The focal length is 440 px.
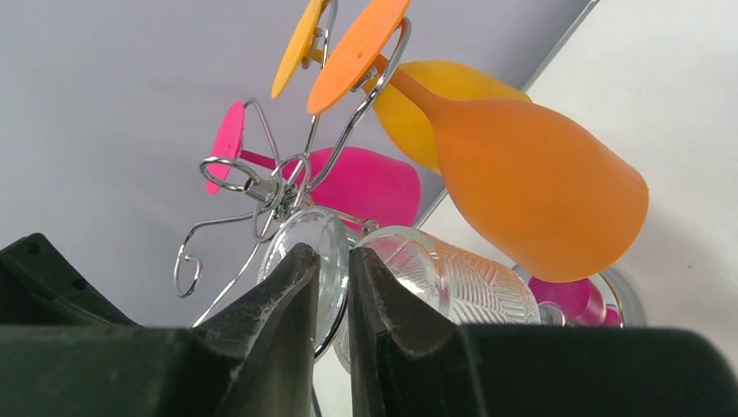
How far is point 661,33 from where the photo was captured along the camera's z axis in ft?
1.54

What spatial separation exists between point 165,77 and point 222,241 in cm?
23.8

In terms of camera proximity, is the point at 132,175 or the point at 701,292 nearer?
the point at 701,292

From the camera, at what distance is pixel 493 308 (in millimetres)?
158

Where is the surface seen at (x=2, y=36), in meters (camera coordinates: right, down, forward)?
(-0.367, -0.173, 0.406)

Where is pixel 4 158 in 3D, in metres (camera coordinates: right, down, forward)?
(-0.411, -0.056, 0.462)

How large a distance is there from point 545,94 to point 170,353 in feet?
1.95

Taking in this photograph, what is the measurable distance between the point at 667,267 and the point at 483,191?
26.8 centimetres

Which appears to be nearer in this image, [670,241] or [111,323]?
[111,323]

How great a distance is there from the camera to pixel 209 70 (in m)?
0.49

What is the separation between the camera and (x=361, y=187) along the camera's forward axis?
14.36 inches

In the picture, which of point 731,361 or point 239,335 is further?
point 731,361

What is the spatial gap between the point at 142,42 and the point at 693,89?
21.76 inches

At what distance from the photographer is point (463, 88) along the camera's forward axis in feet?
0.85

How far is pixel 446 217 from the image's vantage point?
60.6cm

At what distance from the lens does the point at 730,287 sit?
0.35m

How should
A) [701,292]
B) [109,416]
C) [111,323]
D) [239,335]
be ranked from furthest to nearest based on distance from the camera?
[701,292] > [111,323] > [239,335] > [109,416]

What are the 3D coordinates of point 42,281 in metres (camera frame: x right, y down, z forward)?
(-0.179, 0.040, 0.227)

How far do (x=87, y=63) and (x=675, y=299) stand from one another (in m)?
0.60

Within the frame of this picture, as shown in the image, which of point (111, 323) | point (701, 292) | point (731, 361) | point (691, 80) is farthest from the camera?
point (691, 80)

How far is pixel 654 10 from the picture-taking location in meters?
0.49

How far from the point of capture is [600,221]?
0.21 m

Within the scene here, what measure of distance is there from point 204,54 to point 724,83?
0.51 metres
